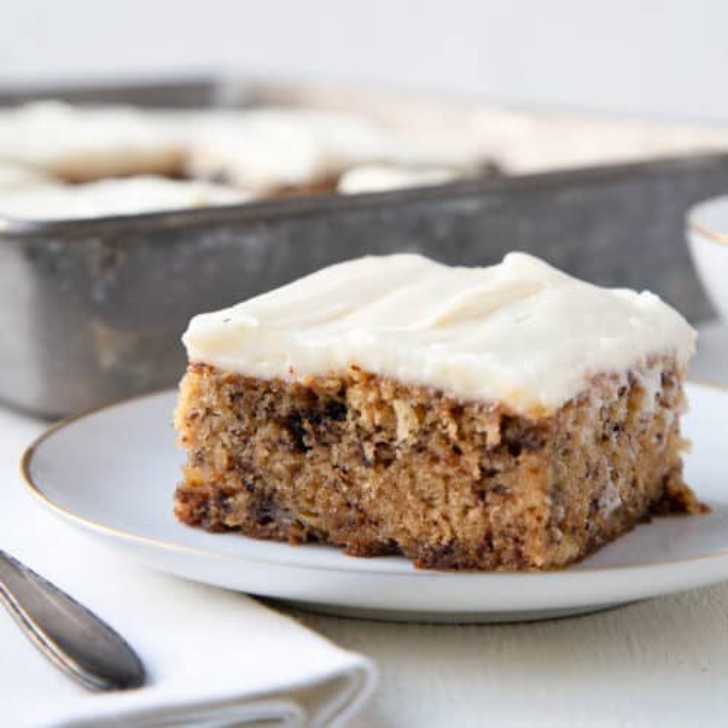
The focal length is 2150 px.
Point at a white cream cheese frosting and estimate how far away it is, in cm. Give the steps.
Pixel: (446, 328)
Edge pixels: (188, 328), (695, 337)
Size in pixels = √((695 - 188)² + (337 - 328)²) = 507 px
Actual size ≈ 8.9 cm
Depth = focal length · actual size / size in pixels = 2150 · 8.9 / 507 = 37.7 cm
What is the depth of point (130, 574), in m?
0.38
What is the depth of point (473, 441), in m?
0.36
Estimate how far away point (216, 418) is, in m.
0.39
